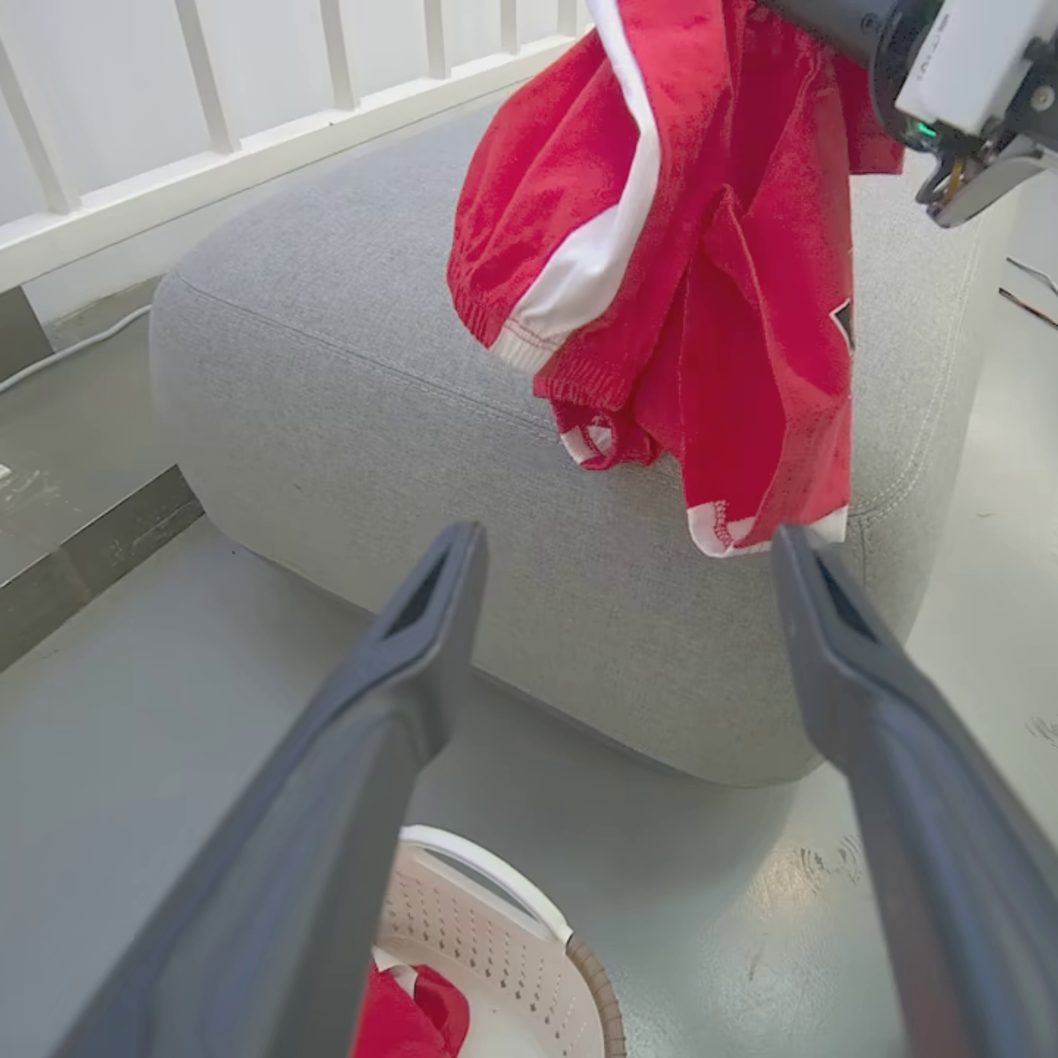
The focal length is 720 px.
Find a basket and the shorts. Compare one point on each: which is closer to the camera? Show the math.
Basket: pixel (503, 939), depth: about 41.2 cm
Shorts: pixel (723, 266), depth: about 24.0 cm
Compare the depths: 24.0 < 41.2
Closer: shorts
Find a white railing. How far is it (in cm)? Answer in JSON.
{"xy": [30, 250], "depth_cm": 61.4}
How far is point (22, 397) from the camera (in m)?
0.732
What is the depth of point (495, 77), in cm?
110.5
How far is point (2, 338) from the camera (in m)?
0.779
